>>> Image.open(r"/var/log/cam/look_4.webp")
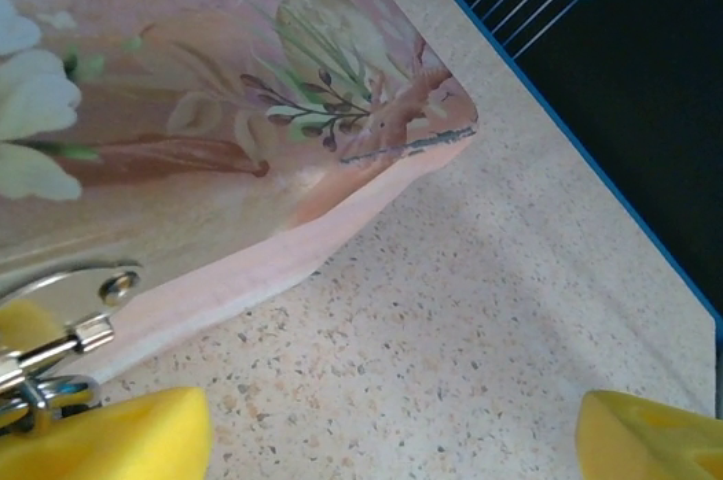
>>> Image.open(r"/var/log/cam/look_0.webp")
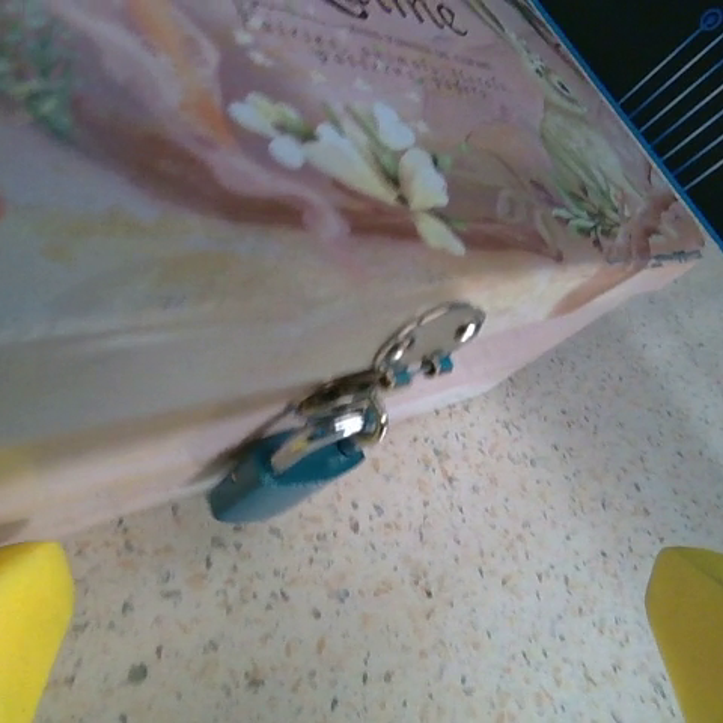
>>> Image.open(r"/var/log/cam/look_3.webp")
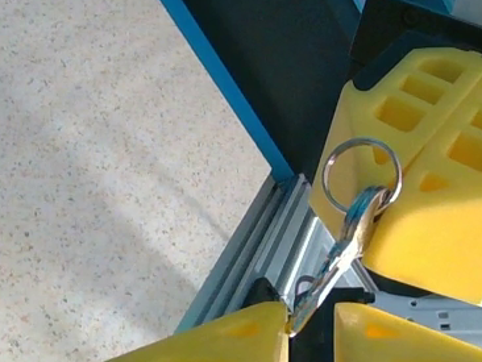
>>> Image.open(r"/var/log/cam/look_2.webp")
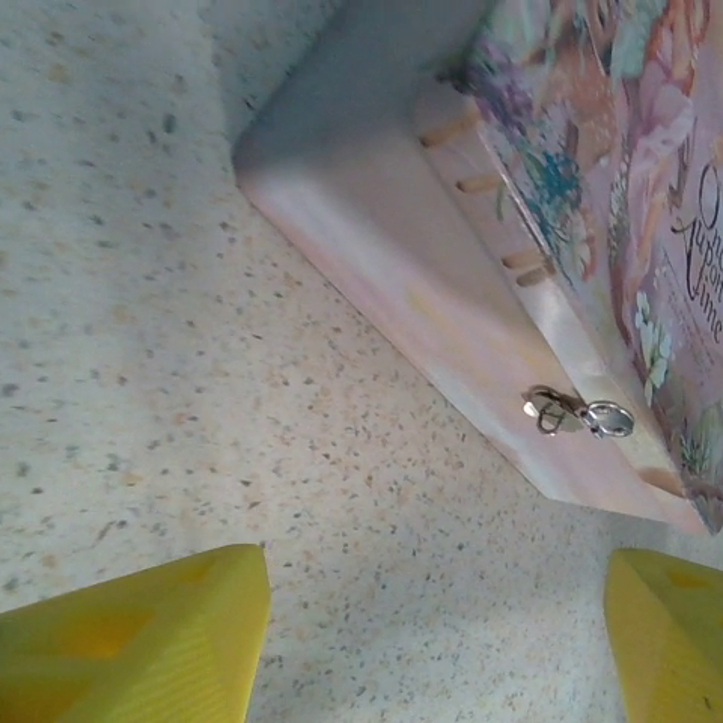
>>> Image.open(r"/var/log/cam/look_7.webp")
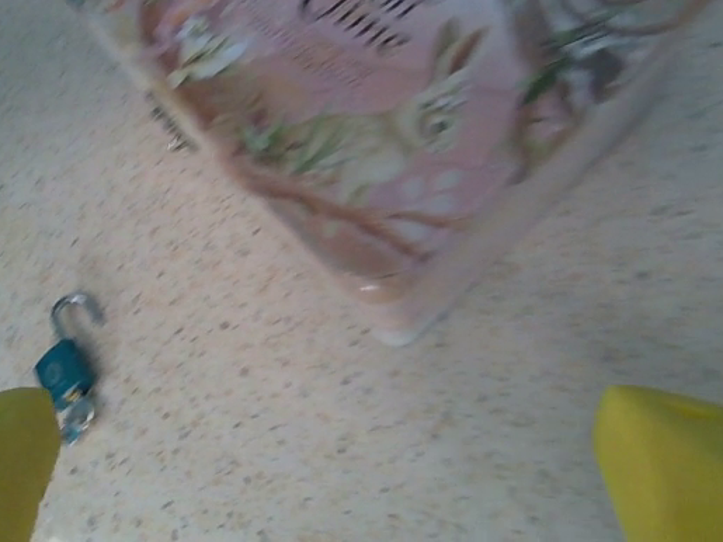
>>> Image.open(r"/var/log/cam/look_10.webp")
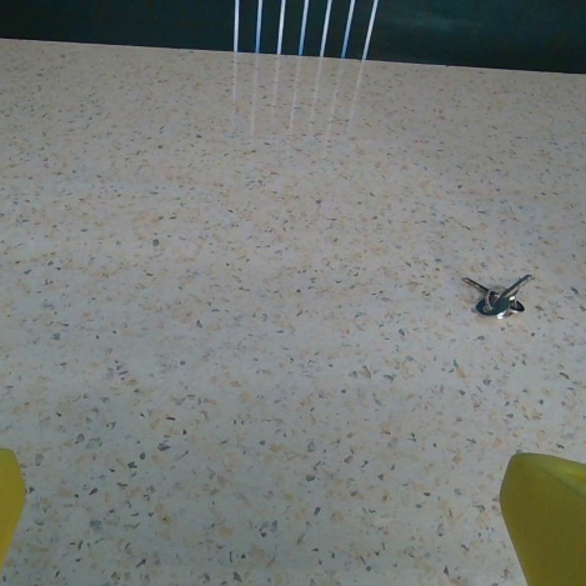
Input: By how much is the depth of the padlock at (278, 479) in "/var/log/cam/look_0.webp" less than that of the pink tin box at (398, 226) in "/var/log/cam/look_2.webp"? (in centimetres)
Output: 4.4 centimeters
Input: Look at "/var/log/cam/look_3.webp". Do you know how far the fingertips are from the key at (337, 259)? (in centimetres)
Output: 1.3 centimeters
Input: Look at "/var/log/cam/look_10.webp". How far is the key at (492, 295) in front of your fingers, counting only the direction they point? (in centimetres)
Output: 14.4 centimeters
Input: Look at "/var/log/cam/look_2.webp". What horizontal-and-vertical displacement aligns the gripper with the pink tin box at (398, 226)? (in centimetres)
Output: 1.0 centimeters to the left, then 3.5 centimeters up
